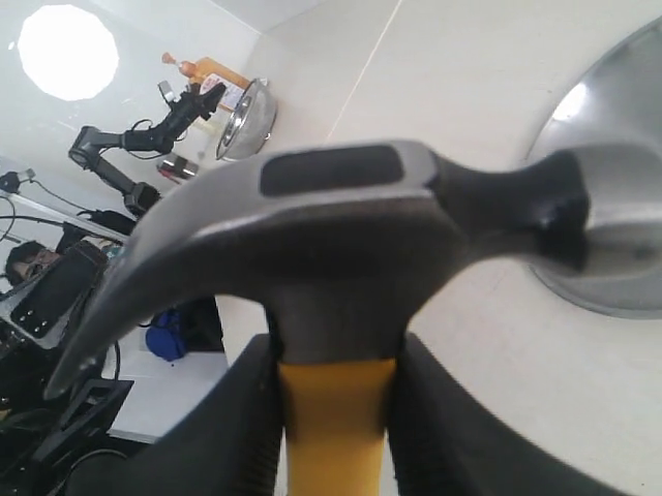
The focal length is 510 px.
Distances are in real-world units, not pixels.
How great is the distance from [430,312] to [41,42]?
5.816 feet

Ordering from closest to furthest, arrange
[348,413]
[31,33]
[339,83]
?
[348,413] < [339,83] < [31,33]

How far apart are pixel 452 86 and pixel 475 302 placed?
284 mm

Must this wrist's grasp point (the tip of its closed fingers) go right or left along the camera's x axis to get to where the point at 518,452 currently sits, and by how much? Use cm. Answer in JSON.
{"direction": "right", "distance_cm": 2.5}

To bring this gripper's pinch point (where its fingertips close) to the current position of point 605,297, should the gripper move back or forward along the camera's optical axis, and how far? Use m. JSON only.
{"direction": "forward", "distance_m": 0.165}

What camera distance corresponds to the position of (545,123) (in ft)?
1.275

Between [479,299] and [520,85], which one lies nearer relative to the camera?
[479,299]

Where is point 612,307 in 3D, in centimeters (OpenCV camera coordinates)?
(15.3, 4.2, 27.8)

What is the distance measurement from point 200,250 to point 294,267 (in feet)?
0.044

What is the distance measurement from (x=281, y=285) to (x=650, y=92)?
1.138 feet

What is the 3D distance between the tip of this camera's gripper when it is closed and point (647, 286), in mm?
223

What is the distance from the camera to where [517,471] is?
2.59 inches

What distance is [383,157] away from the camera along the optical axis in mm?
79

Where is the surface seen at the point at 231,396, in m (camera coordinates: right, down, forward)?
(-0.017, 0.029, 0.088)

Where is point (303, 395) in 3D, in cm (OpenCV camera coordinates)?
(-0.5, 3.2, 9.8)

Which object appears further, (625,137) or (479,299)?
(479,299)

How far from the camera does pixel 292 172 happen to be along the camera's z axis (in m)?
0.078

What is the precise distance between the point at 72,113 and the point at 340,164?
1.962 m

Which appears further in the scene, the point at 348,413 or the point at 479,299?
the point at 479,299

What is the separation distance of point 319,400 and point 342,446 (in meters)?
0.014

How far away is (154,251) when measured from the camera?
75 mm

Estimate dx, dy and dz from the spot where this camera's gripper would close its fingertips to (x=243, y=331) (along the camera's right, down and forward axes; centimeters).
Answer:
(-14.2, 13.4, 71.6)

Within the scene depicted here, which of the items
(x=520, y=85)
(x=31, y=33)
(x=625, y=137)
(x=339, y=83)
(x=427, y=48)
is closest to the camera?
(x=625, y=137)

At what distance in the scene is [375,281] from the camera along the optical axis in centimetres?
7.8

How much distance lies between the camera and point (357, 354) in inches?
3.64

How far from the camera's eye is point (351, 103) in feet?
2.673

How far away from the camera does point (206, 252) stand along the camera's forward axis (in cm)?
7.3
